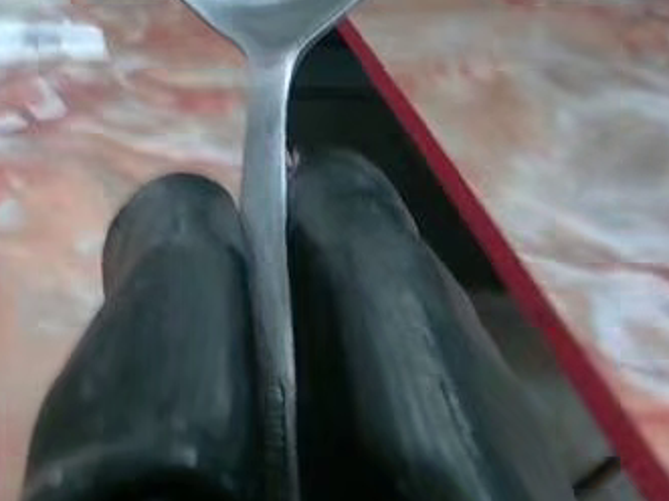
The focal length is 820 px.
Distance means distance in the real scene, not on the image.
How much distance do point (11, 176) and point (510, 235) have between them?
0.257 m

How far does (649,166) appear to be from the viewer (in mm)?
493

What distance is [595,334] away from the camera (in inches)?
13.33

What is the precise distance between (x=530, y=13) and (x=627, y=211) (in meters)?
0.394

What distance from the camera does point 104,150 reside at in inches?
18.12

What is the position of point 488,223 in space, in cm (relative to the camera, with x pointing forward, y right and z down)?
(41.4, 7.4, -1.2)

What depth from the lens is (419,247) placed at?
0.083 metres

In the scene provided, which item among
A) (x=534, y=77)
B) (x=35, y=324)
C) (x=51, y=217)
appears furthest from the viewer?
(x=534, y=77)

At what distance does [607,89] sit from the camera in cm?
60.4

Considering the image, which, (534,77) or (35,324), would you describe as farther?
(534,77)

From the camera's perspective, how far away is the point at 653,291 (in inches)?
14.68

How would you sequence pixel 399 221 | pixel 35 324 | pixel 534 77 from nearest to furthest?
pixel 399 221
pixel 35 324
pixel 534 77

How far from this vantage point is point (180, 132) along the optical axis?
494 mm

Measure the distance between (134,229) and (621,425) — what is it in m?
0.255

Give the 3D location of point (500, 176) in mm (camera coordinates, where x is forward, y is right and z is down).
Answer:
(456, 87, -39)

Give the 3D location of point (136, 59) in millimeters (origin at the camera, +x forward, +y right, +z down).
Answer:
(603, -148, -141)

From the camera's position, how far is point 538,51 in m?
0.671

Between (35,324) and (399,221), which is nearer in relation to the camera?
(399,221)

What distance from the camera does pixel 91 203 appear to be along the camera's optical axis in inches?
16.01

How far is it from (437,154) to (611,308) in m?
0.161

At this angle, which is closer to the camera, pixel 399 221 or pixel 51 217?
pixel 399 221

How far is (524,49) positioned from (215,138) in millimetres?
296

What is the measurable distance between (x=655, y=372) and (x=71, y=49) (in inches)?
18.55
